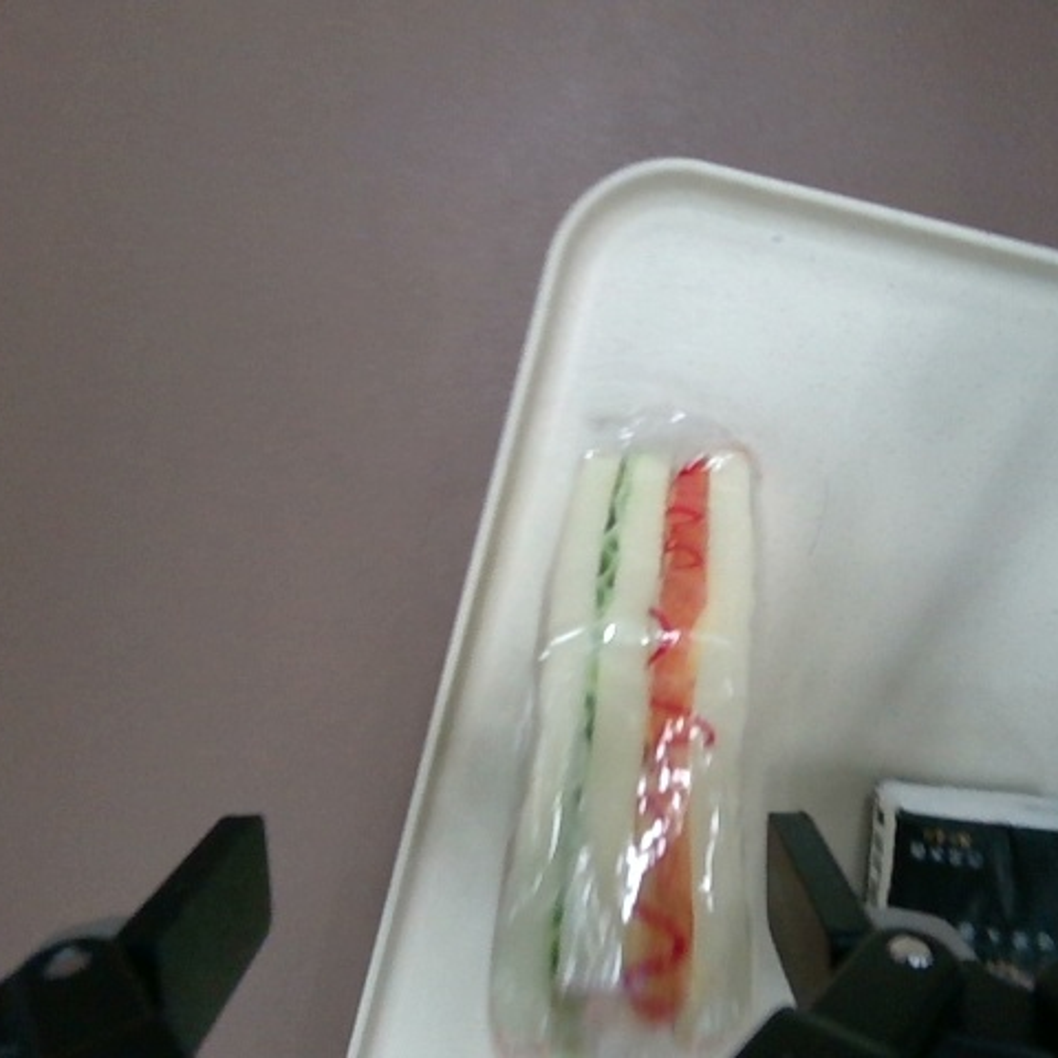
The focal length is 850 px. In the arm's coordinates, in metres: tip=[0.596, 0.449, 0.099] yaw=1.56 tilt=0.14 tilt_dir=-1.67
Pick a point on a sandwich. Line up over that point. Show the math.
Sandwich: pixel (646, 748)
Where the gripper would land: (558, 750)
Offset right in the picture ≈ 0.020 m
Offset up in the picture ≈ 0.001 m
Picture right, in the arm's axes = (cos(yaw), sin(yaw)) = (cos(1.56), sin(1.56)) = (0.011, 1.000)
Picture up, in the arm's axes = (-sin(yaw), cos(yaw)) = (-1.000, 0.011)
Move = offset right × picture right + offset up × picture up = 0.020 × (0.011, 1.000) + 0.001 × (-1.000, 0.011) = (-0.001, 0.020) m
Goal = tip + move = (0.596, 0.449) + (-0.001, 0.020) = (0.595, 0.469) m
Length of the move = √((-0.001)² + 0.020²) = 0.02002 m
Lined up already (within 0.02 m)? 0.02002 ≥ 0.02, so no
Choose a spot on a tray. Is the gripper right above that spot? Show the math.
Tray: pixel (922, 441)
Where the gripper would land: (558, 750)
Offset right in the picture ≈ 0.093 m
Offset up in the picture ≈ 0.065 m
Picture right, in the arm's axes = (cos(yaw), sin(yaw)) = (cos(1.56), sin(1.56)) = (0.011, 1.000)
Picture up, in the arm's axes = (-sin(yaw), cos(yaw)) = (-1.000, 0.011)
Move = offset right × picture right + offset up × picture up = 0.093 × (0.011, 1.000) + 0.065 × (-1.000, 0.011) = (-0.064, 0.094) m
Goal = tip + move = (0.596, 0.449) + (-0.064, 0.094) = (0.532, 0.543) m
Length of the move = √((-0.064)² + 0.094²) = 0.114 m
Lined up (within 0.02 m)? 0.114 ≥ 0.02, so no
